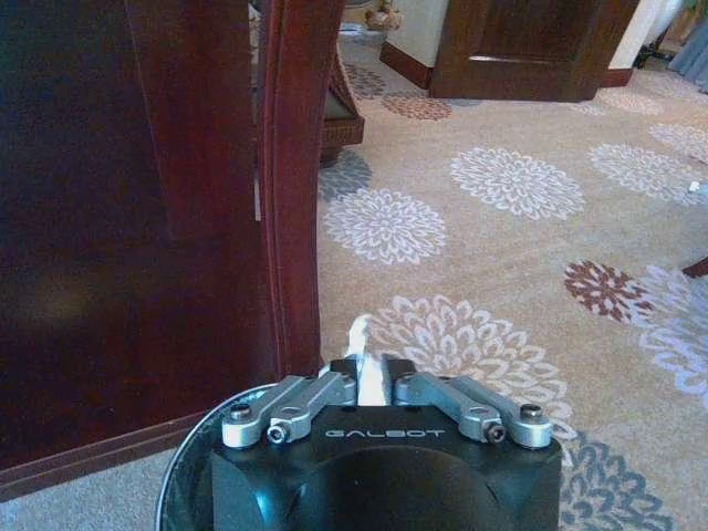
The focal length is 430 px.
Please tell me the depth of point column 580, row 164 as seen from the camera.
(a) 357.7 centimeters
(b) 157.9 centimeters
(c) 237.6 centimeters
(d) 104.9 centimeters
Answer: b
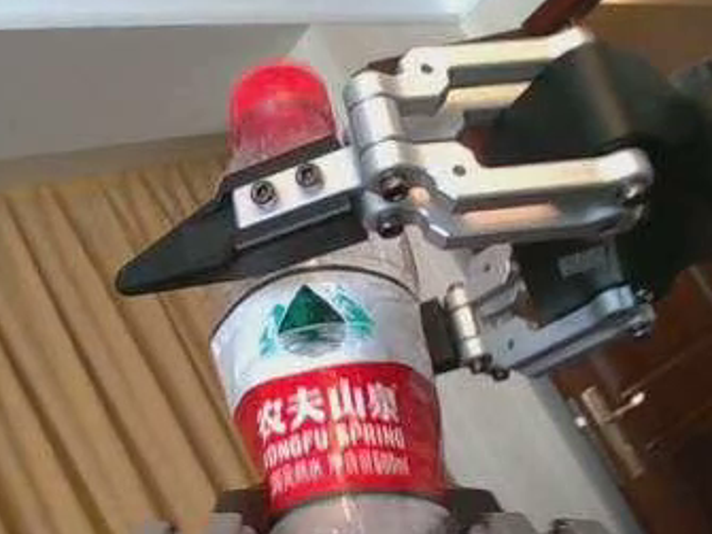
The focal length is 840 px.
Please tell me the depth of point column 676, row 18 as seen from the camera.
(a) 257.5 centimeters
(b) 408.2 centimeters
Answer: a
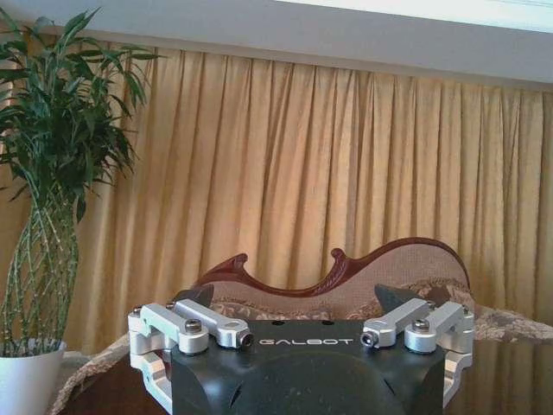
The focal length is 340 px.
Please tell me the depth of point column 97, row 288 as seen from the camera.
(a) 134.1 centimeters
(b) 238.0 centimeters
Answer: b
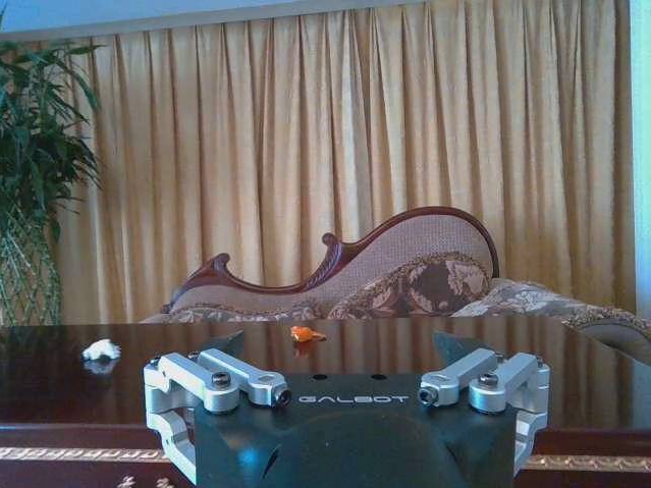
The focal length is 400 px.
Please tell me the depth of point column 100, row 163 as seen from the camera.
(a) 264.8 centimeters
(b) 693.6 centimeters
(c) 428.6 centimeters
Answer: a
